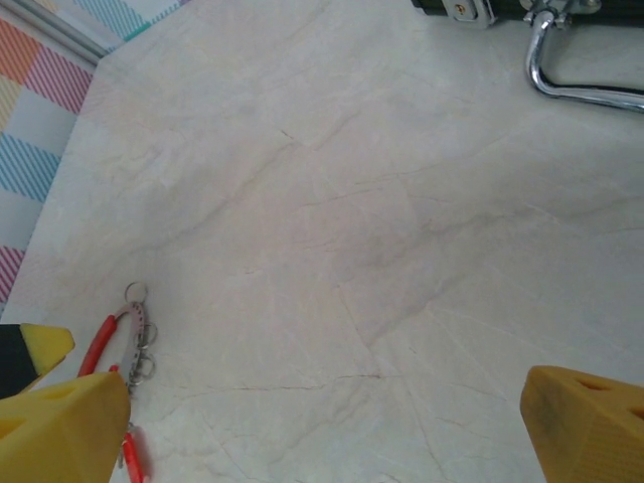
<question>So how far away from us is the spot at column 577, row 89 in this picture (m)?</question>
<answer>0.183 meters.</answer>
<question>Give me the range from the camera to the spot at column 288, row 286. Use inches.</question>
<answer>10.4 inches.</answer>
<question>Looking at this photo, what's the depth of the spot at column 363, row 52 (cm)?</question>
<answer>29.3 centimeters.</answer>
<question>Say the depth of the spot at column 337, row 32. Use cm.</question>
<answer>31.9 centimeters.</answer>
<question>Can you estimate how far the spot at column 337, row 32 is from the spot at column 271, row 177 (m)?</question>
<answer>0.130 meters.</answer>
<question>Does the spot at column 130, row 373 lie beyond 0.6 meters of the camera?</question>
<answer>Nope.</answer>
